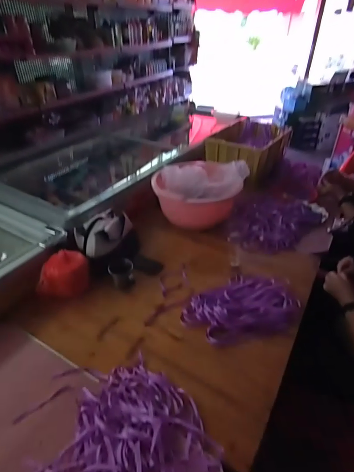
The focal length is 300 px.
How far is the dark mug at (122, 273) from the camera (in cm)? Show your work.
Edges: (121, 257), (121, 290)
Physical span ≈ 11.2 cm
Apparent span = 290 - 257 = 33 px
Distance from the camera = focal length · physical span / apparent span = 300 · 11.2 / 33 = 101.8 cm
